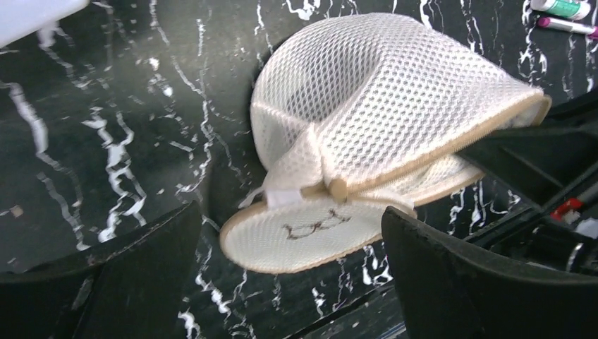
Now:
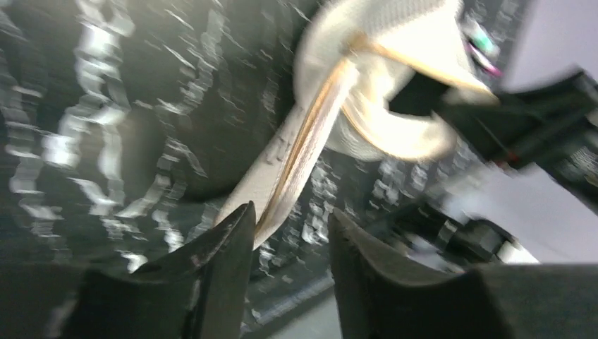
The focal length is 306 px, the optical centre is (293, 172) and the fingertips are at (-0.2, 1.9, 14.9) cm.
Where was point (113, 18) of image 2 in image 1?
[124, 136]
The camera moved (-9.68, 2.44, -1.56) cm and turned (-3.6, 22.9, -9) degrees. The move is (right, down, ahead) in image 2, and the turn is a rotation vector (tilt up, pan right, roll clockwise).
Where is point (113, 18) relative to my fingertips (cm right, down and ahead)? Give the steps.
Match in image 1: (124, 136)
Lens distortion: small
Without the rotation = (124, 136) rotated by (3.6, -22.9, 9) degrees = (-86, 47)
Shift in x = -86 - 113 = -199 px
Pixels from centre = -86 - 293 = -379 px
Depth = (focal length * move right - pixels from centre * move ahead) / shift = (306 * (-9.68) - (-379) * (-1.56)) / (-199) = (-2962.08 - 591.24) / (-199) = -3553.32 / (-199) = 17.9 cm
Right of the camera ~ -10.8 cm
Down from the camera ~ -9.2 cm
From the fingertips = (right, down, depth) - fingertips = (-10.8, -9.2, 17.9) - (-0.2, 1.9, 14.9) = (-10.6, -11.1, 3.0) cm
If I closed now, would that point be between the fingertips? no
